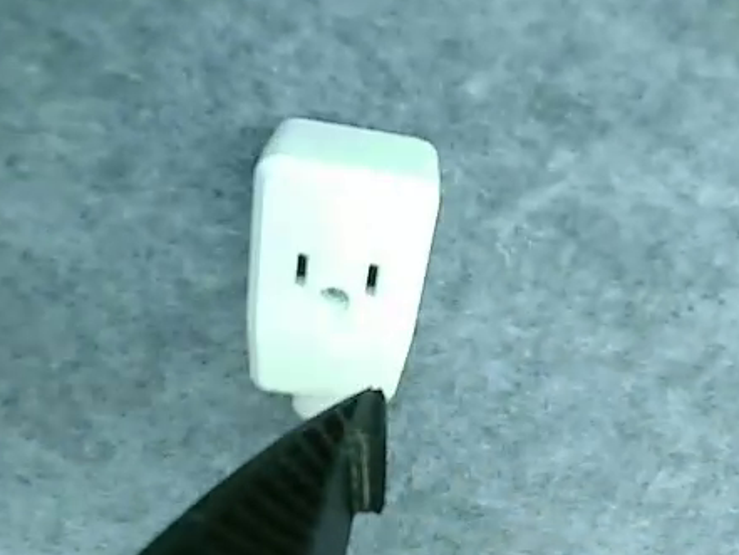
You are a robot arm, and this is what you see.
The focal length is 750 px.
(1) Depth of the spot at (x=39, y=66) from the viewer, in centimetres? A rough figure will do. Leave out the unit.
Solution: 14
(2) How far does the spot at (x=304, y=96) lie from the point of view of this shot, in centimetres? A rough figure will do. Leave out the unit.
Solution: 13
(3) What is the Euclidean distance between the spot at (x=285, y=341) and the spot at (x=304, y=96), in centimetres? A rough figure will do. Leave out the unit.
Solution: 4
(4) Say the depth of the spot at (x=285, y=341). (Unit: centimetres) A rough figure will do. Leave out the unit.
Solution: 14
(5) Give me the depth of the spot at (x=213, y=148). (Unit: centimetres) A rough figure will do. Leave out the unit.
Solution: 14
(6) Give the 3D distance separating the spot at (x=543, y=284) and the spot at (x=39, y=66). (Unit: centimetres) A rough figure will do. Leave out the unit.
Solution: 10
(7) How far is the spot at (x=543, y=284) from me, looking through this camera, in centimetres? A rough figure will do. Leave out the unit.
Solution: 15
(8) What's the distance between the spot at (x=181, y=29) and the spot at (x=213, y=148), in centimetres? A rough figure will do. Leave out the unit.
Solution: 2
